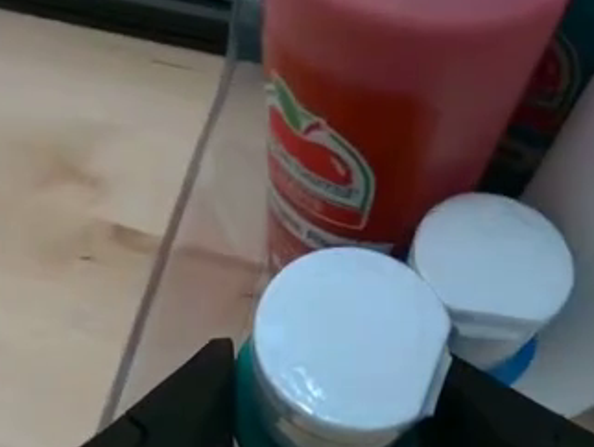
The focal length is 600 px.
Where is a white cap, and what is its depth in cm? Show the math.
Pixel: (351, 318)
Endpoints: (255, 358), (449, 358)
Size in the image = 449 - 255 = 194 px
Physical size ~ 2.7 cm
Distance = focal length * physical size / size in the image = 600 * 2.7 / 194 = 8.4 cm
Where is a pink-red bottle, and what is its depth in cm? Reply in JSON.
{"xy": [412, 13], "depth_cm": 8.1}
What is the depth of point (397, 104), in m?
0.09
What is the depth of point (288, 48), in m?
0.10
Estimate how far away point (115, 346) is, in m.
0.21
